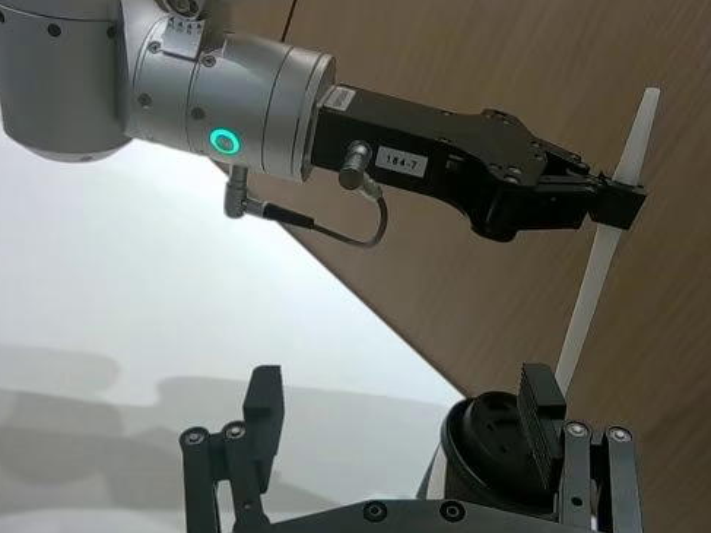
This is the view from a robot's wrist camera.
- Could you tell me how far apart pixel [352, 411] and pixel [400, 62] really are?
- 33.4 cm
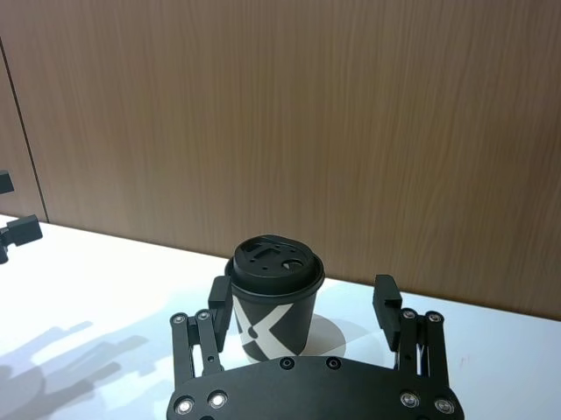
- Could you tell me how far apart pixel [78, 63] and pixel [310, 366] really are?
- 53.6 cm
